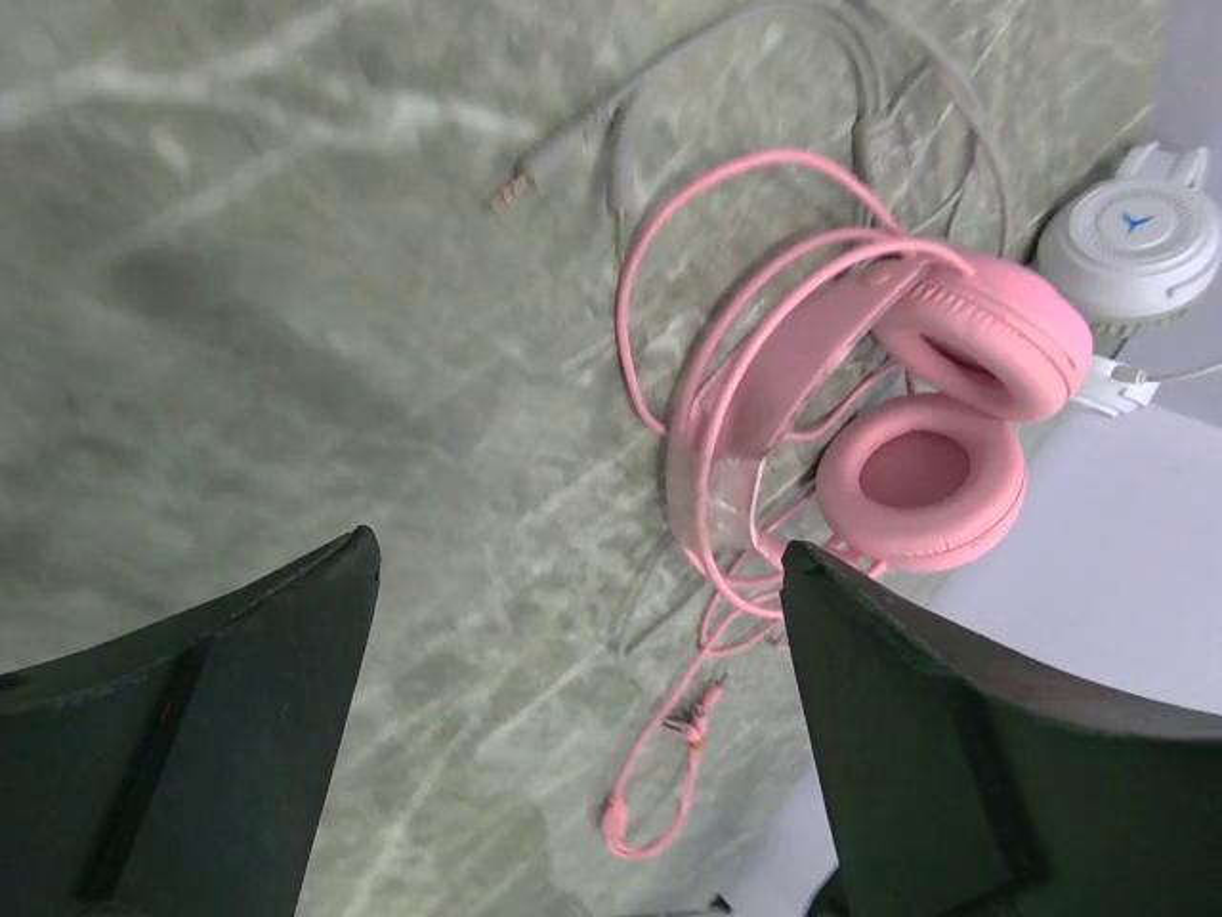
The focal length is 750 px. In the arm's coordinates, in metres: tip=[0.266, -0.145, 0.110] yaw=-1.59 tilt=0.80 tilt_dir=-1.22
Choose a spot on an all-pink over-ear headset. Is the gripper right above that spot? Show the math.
All-pink over-ear headset: pixel (923, 478)
Spot straight below the gripper: (342, 374)
Gap right in the image ≈ 0.272 m
Gap up in the image ≈ -0.135 m
Image right, in the arm's axes = (cos(yaw), sin(yaw)) = (cos(-1.59), sin(-1.59)) = (-0.019, -1.000)
Image up, in the arm's axes = (-sin(yaw), cos(yaw)) = (1.000, -0.019)
Move = gap right × image right + gap up × image up = 0.272 × (-0.019, -1.000) + (-0.135) × (1.000, -0.019) = (-0.140, -0.269) m
New position = tip + move = (0.266, -0.145) + (-0.140, -0.269) = (0.126, -0.414) m
Length of the move = √((-0.140)² + (-0.269)²) = 0.303 m
Lined up (within 0.02 m)? 0.303 ≥ 0.02, so no
